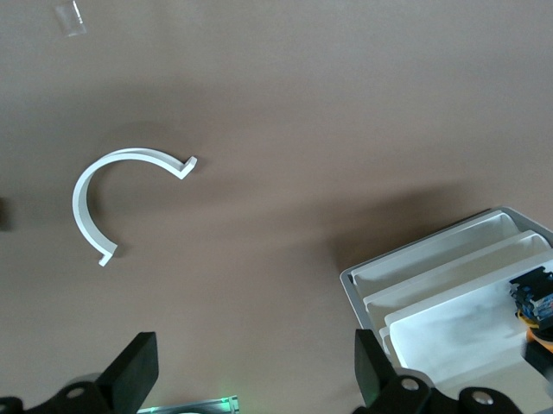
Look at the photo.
Q: Need to know if pixel (282, 294) is further from the camera than the button at (536, 304).
A: yes
Q: The drawer at (449, 328) closer than 20 centimetres to the lens?
A: no
Q: What is the distance between the camera and pixel (460, 300) in centimetres? A rough figure will do.
A: about 41 centimetres
Q: Find the distance between pixel (321, 181) and the camera. Give it in centimetres. A rough figure will do.
A: about 47 centimetres
Q: Straight-line distance, the button at (536, 304) to the drawer at (449, 328) in centimetres? A rough figure will do.
A: about 10 centimetres
Q: Are the camera and pixel (435, 216) separated by more than 40 centimetres?
A: yes
Q: Estimate how far from the lens pixel (507, 101) is. Give it in centimetres. A rough figure will do.
A: about 45 centimetres
Q: camera to pixel (509, 316) distance pls
Give it in centimetres. A rough figure will do.
A: about 41 centimetres
